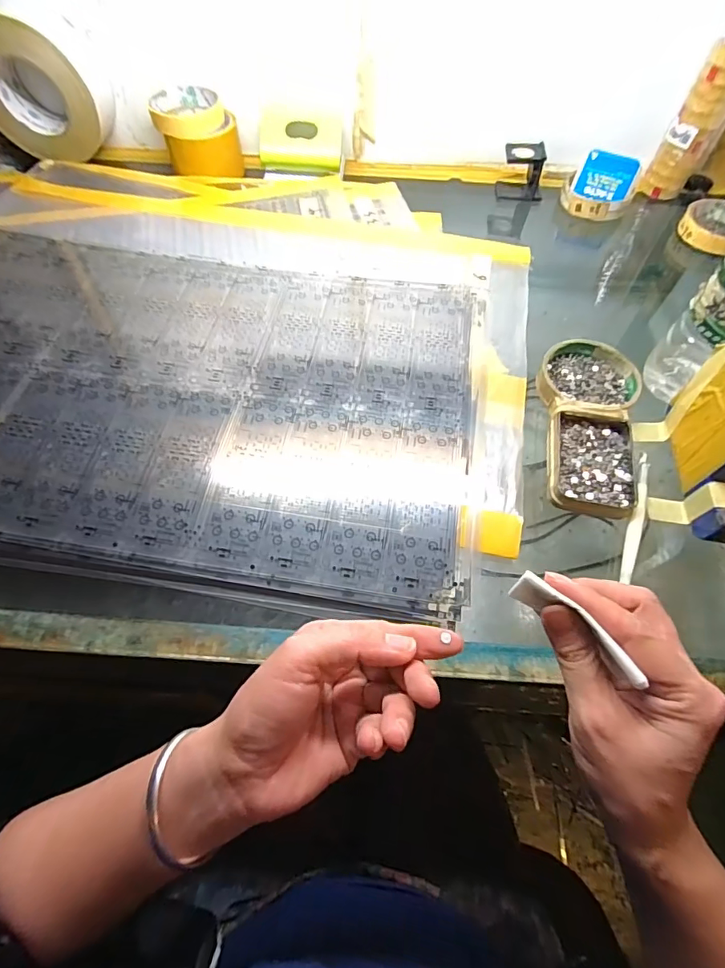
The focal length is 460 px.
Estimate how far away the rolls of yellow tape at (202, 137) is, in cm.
56.1
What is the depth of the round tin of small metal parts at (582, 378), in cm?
40.1
